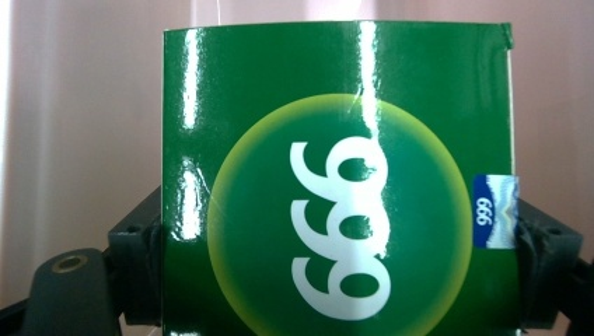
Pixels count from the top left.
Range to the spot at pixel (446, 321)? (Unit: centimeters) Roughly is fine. Around 7 cm
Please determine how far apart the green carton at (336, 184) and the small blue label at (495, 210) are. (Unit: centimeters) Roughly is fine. Around 4 cm
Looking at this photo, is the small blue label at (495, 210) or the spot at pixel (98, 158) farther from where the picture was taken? The spot at pixel (98, 158)
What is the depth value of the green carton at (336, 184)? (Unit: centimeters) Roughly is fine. Around 7 cm
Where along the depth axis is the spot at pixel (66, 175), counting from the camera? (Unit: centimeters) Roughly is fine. Around 19 cm
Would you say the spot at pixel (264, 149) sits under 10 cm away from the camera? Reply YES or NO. YES
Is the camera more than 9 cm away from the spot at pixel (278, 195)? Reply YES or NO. NO
